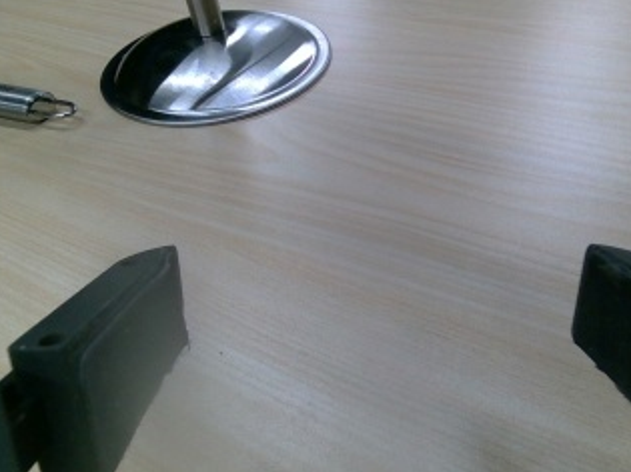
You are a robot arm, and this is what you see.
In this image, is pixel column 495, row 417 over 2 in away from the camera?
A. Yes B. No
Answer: A
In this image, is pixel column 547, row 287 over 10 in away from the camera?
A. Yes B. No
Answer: B
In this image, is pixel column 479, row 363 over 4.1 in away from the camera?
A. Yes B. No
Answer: A
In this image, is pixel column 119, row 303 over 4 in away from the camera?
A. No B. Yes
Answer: A
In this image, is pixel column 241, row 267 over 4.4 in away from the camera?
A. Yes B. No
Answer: A
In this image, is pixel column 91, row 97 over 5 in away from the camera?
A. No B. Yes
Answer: B
